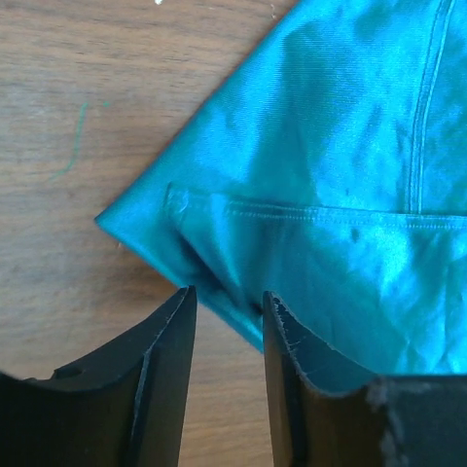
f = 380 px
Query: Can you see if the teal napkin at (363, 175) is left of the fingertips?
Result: no
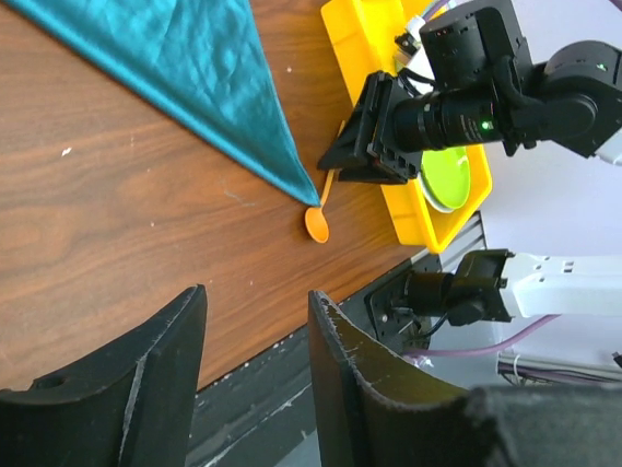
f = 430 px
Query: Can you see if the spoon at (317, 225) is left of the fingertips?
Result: no
